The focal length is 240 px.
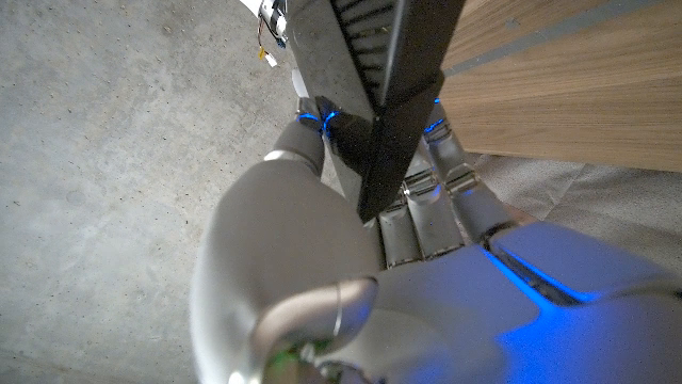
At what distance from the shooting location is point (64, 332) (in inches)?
32.06

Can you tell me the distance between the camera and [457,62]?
1.432 feet

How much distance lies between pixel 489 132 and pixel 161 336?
1.268m

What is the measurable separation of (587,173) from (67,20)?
4.242 feet

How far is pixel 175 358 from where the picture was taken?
0.947 metres

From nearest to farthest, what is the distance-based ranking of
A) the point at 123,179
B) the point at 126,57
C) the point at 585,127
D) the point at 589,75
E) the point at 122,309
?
the point at 589,75 < the point at 585,127 < the point at 126,57 < the point at 123,179 < the point at 122,309

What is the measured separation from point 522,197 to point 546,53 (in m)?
0.288

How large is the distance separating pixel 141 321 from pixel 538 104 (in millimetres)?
1305

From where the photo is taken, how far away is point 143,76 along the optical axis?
720 millimetres

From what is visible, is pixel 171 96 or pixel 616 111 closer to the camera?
pixel 616 111

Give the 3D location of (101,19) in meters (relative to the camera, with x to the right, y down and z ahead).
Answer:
(-0.677, -0.476, 0.666)

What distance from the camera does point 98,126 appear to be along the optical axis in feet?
2.350

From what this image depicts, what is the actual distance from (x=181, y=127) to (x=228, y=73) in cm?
22.6

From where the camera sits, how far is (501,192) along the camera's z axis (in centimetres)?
56.2

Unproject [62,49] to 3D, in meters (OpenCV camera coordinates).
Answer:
(-0.777, -0.393, 0.657)

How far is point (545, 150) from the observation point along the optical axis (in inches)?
18.86

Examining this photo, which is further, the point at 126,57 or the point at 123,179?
the point at 123,179

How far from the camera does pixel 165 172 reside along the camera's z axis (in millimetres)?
793

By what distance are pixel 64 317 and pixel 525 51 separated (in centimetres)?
140.8

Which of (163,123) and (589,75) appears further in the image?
(163,123)

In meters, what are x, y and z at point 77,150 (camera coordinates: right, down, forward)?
(-0.801, -0.147, 0.715)

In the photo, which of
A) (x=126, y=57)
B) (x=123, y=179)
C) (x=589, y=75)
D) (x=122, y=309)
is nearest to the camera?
(x=589, y=75)

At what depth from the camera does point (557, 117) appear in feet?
1.295
